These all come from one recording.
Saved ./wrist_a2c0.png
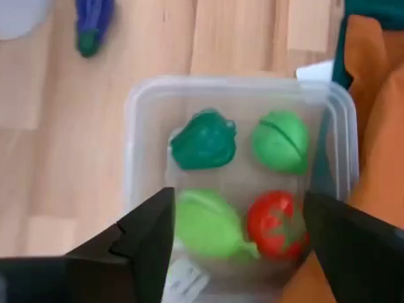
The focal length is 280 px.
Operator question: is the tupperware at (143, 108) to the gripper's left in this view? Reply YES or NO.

YES

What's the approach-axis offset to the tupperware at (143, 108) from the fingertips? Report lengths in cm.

11.4 cm

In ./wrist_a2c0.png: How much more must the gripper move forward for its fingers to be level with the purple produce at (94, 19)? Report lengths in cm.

18.0 cm

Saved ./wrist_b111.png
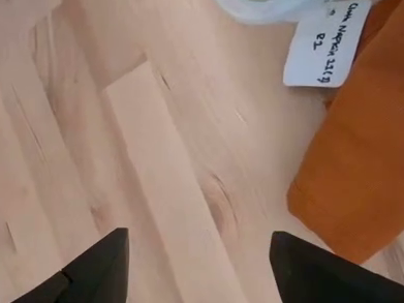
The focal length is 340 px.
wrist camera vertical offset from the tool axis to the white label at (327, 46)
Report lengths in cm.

up 6.4 cm

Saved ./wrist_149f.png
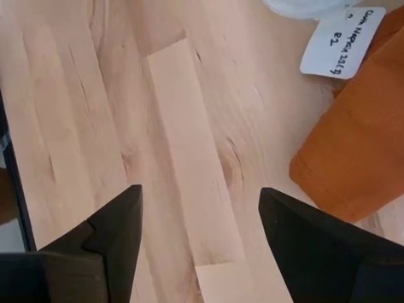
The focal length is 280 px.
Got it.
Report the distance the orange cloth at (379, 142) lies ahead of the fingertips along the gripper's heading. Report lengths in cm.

5.0 cm

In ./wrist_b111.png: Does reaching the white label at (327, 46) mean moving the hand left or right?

right

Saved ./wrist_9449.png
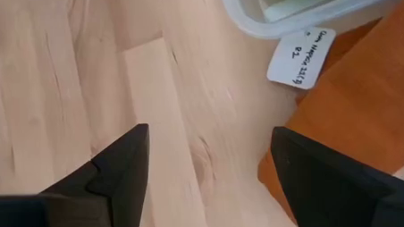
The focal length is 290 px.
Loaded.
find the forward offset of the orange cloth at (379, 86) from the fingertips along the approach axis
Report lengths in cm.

5.3 cm

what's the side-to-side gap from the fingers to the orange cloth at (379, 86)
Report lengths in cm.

right 9.9 cm

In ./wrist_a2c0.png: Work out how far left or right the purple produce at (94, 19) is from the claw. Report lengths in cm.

left 11.3 cm

